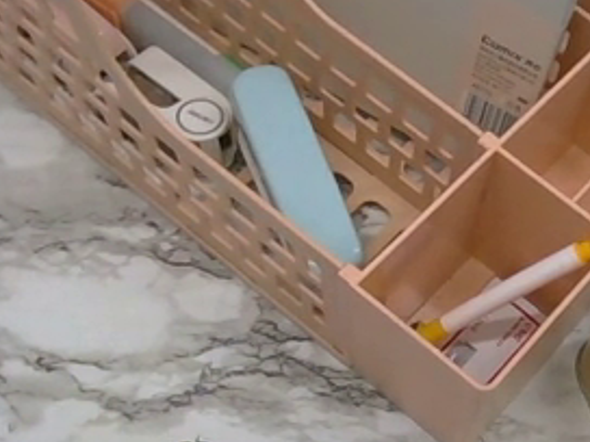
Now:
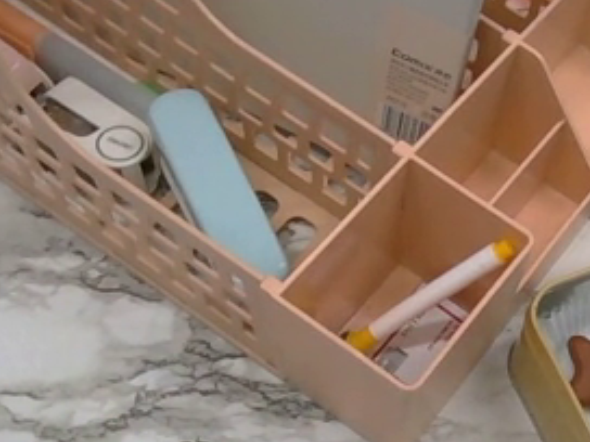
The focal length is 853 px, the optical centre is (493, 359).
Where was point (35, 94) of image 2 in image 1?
[121, 61]
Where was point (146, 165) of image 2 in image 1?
[224, 140]
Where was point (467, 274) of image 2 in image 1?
[546, 273]
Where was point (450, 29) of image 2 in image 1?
[544, 19]
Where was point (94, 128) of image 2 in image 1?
[175, 100]
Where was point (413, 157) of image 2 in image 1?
[499, 149]
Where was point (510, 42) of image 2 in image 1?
out of view
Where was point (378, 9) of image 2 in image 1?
out of view
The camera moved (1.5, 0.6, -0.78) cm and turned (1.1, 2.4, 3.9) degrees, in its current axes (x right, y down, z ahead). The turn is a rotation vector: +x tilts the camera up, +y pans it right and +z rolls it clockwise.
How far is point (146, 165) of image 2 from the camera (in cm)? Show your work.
In image 1: (224, 140)
Lens distortion: small
Corrected for the turn = (224, 140) rotated by (-1.1, -2.4, -3.9) degrees = (172, 174)
Parallax in x = 172 - 146 = 26 px
Pixels from centre = 172 - 493 = -321 px
Depth = (focal length * move right - pixels from centre * move ahead) / parallax = (853 * 1.5 - (-321) * (-0.78)) / 26 = (1279.5 - 250.38) / 26 = 1029.12 / 26 = 39.6 cm
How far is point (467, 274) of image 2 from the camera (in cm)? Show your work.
In image 1: (546, 273)
Lens distortion: small
Corrected for the turn = (546, 273) rotated by (-1.1, -2.4, -3.9) degrees = (505, 287)
Parallax in x = 505 - 467 = 38 px
Pixels from centre = 505 - 493 = 12 px
Depth = (focal length * move right - pixels from centre * move ahead) / parallax = (853 * 1.5 - 12 * (-0.78)) / 38 = (1279.5 - (-9.36)) / 38 = 1288.86 / 38 = 33.9 cm
